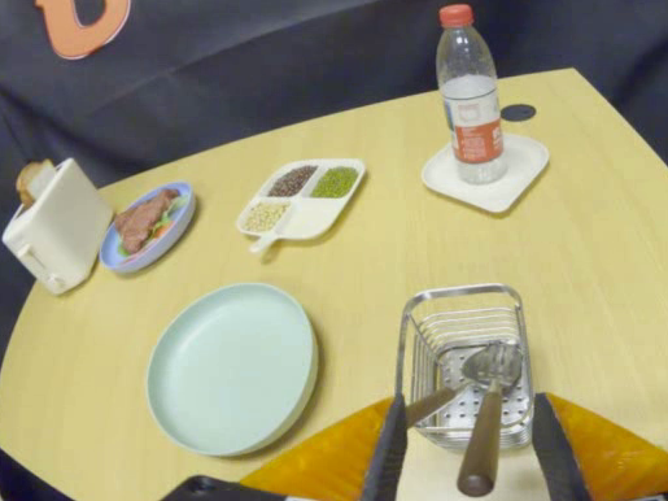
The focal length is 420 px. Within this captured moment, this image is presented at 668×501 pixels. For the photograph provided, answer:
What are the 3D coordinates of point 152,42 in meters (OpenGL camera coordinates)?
(-0.474, 0.507, -0.781)

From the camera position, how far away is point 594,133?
0.45 metres

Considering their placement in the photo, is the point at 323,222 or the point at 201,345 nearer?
the point at 201,345

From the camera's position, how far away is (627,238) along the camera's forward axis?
0.32 m

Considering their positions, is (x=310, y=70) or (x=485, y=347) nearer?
(x=485, y=347)

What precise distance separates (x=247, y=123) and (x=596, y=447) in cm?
96.4

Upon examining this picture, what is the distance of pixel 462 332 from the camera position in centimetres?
29.6

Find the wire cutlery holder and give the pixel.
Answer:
(465, 314)

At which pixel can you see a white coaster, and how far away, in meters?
[520,178], 0.431 meters

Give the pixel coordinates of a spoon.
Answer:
(483, 418)

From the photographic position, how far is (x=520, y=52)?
0.72 metres

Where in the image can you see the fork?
[432,404]

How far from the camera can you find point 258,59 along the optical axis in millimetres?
809

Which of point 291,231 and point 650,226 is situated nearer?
point 650,226

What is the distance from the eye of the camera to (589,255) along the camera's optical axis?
327 millimetres

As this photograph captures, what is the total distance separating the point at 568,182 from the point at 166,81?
887 millimetres

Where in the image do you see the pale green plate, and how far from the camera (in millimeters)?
[231, 367], 394 millimeters

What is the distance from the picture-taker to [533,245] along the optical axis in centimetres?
36.5

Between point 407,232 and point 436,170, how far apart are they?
113 millimetres

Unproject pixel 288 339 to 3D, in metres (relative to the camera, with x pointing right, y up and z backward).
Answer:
(-0.047, -0.095, -0.390)

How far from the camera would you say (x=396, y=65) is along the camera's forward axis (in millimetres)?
790

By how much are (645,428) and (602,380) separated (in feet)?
0.18

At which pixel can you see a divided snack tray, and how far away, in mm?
[301,196], 563 mm
